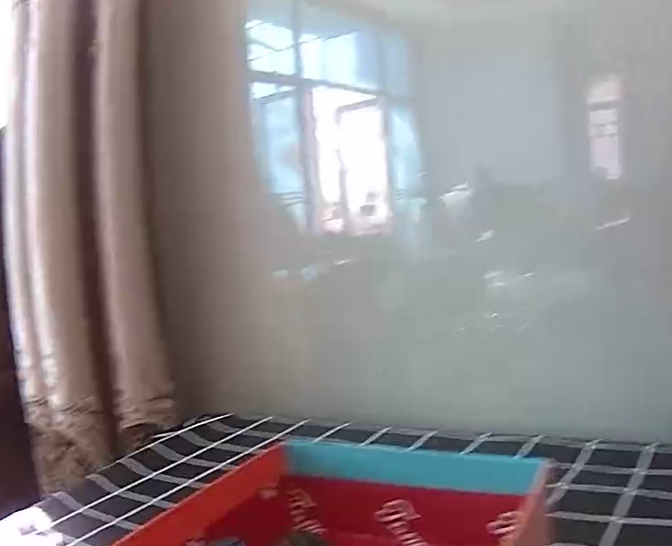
Prompt: Identify whichever of pixel (x=537, y=423) and pixel (x=44, y=524) lies farther from the camera.
Response: Pixel (x=537, y=423)

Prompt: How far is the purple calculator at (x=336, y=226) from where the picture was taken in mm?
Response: I'd need a view that shows the purple calculator, and this one doesn't.

Prompt: How far is the teal end wall at (x=409, y=467) from where the picture was taken in mm?
Response: 362 mm

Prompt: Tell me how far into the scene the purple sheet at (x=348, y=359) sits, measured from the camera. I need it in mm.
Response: I can't tell, because I don't see any purple sheet.

